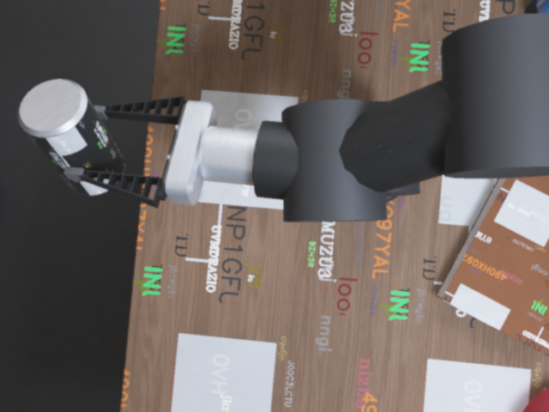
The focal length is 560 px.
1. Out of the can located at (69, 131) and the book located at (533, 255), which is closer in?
The can.
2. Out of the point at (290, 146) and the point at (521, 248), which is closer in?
The point at (290, 146).
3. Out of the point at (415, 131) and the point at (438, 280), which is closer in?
The point at (415, 131).
